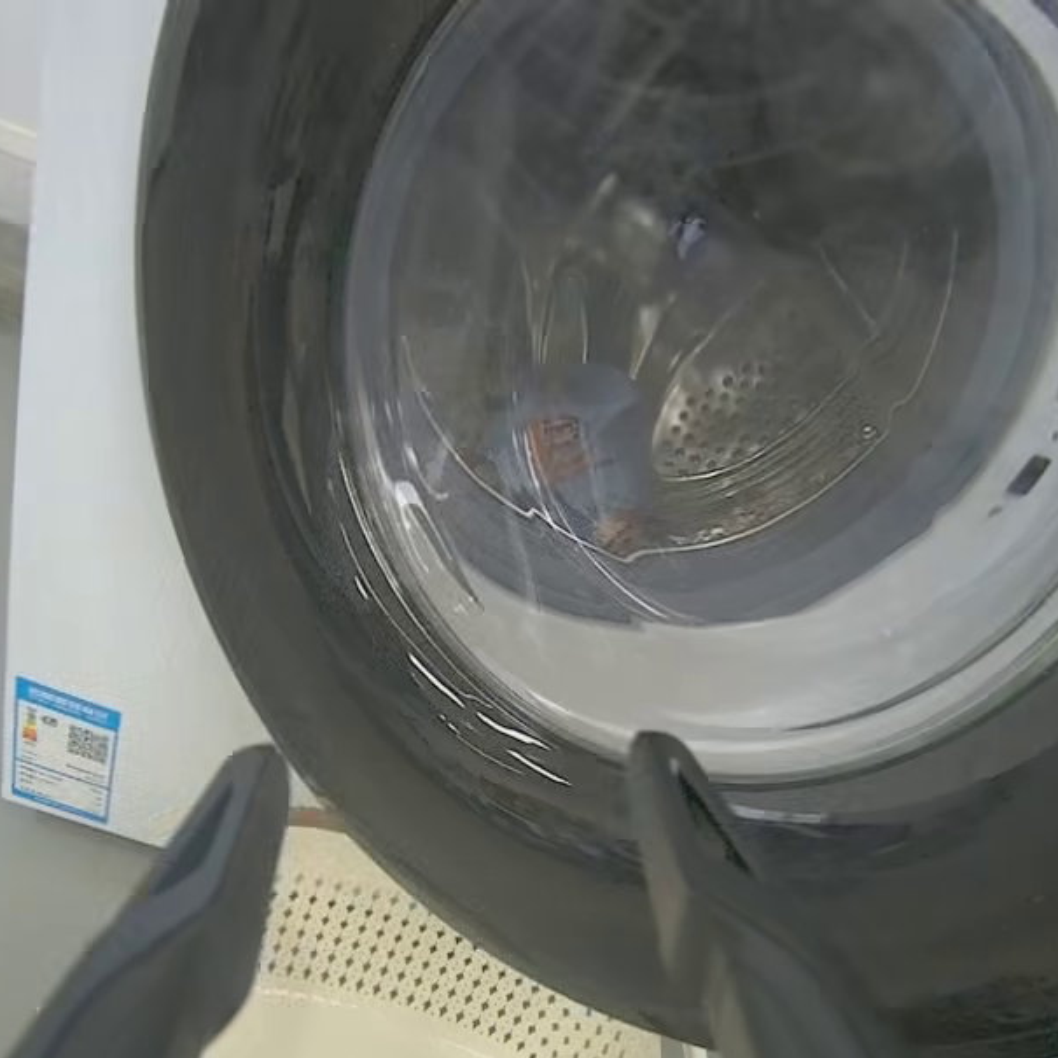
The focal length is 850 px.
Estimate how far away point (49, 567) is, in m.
0.457
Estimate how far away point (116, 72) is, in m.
0.348
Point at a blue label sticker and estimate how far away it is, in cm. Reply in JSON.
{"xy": [60, 728], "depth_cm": 52.3}
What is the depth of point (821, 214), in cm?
36.3
